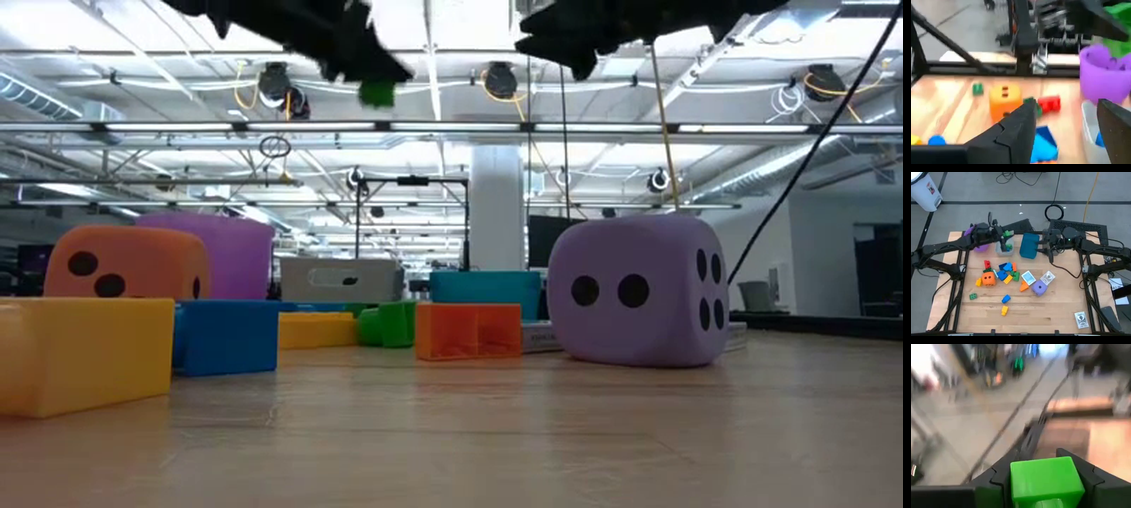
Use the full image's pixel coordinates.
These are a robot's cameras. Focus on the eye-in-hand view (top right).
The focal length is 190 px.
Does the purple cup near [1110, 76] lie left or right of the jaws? Right
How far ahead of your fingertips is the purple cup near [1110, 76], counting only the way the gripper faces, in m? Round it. 0.35 m
